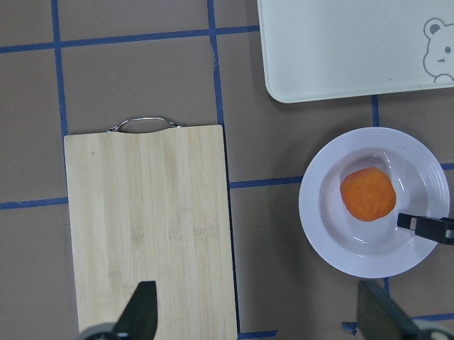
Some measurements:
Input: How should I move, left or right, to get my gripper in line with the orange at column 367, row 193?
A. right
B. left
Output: A
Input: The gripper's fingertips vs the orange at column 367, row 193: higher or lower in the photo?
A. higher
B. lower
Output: B
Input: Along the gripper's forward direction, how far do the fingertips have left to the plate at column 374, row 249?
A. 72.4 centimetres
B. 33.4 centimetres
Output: B
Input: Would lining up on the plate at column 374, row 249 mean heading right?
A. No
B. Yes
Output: B
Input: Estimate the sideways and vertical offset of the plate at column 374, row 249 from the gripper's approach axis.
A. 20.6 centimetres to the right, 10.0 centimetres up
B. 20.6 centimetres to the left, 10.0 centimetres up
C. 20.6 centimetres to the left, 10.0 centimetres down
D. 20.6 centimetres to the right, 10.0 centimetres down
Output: D
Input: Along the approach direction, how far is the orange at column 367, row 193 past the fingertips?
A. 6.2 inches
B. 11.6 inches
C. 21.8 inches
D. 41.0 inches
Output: B
